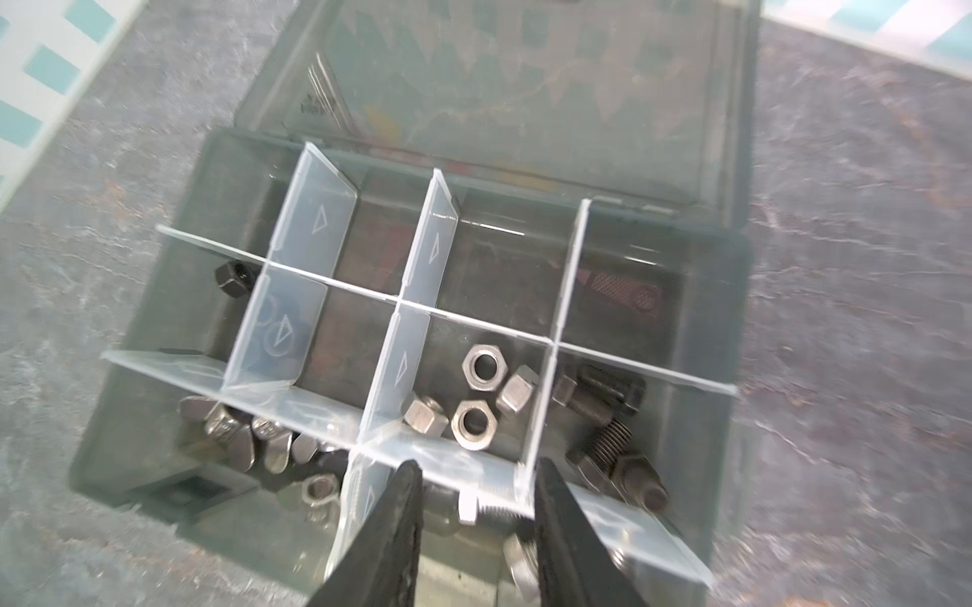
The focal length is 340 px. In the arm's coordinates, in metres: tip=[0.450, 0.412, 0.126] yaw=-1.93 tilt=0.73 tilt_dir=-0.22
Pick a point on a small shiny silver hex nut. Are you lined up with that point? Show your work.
Small shiny silver hex nut: pixel (427, 418)
Going straight down, the gripper lands at: (496, 435)
Error right in the image ≈ -0.035 m
Error up in the image ≈ 0.009 m
Image right, in the arm's axes = (cos(yaw), sin(yaw)) = (cos(-1.93), sin(-1.93)) = (-0.352, -0.936)
Image up, in the arm's axes = (-sin(yaw), cos(yaw)) = (0.936, -0.352)
Move = error right * image right + error up * image up = -0.035 * (-0.352, -0.936) + 0.009 * (0.936, -0.352) = (0.021, 0.030) m
New position = tip + move = (0.450, 0.412) + (0.021, 0.030) = (0.471, 0.442) m
Length of the move = sqrt(0.021^2 + 0.030^2) = 0.037 m
Lined up (within 0.02 m)? 0.037 >= 0.02, so no
